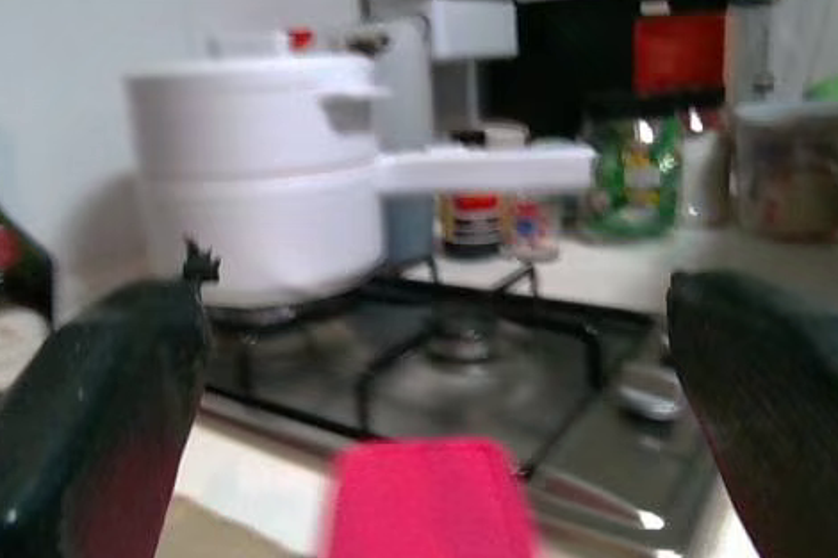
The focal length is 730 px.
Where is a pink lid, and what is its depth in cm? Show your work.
Pixel: (427, 535)
Opposite edges: (325, 540), (537, 540)
Size in pixels = 537 - 325 = 212 px
True size ≈ 6.3 cm
Distance from the camera = focal length × true size / size in pixels = 730 × 6.3 / 212 = 21.7 cm
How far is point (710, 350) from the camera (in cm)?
8.8
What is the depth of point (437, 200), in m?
0.762
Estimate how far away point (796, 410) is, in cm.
7.1
